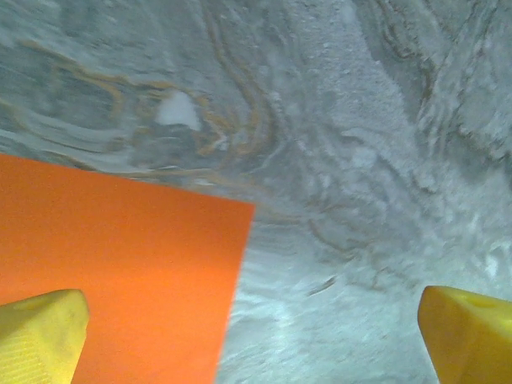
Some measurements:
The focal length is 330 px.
Looking through the camera, the orange paper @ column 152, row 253 is about 16.2cm away.
Centering the tool tip on the orange paper calls for a sideways translation of 4.9cm left.
